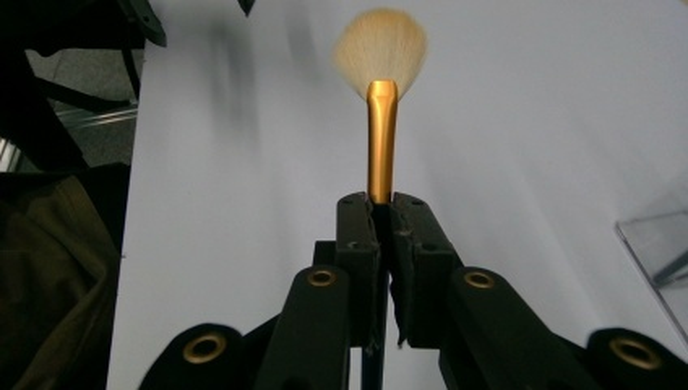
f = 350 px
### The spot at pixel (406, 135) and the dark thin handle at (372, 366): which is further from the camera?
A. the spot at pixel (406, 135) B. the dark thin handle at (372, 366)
A. the spot at pixel (406, 135)

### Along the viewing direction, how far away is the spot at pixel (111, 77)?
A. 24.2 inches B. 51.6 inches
B. 51.6 inches

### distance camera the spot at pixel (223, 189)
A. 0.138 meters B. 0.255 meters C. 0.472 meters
B. 0.255 meters

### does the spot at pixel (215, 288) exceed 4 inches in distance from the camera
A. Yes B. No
A. Yes

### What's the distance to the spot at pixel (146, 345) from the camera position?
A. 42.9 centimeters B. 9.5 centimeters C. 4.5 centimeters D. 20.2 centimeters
D. 20.2 centimeters

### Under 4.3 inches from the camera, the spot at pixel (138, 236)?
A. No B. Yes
A. No

